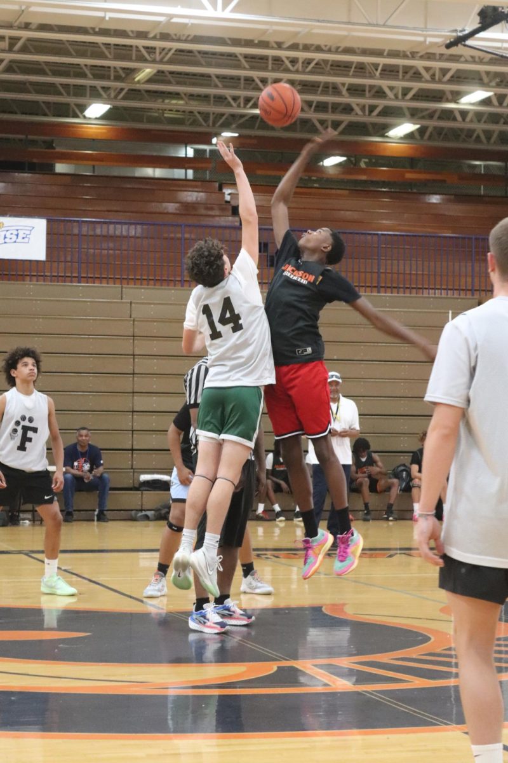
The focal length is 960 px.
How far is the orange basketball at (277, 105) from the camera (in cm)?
602.7
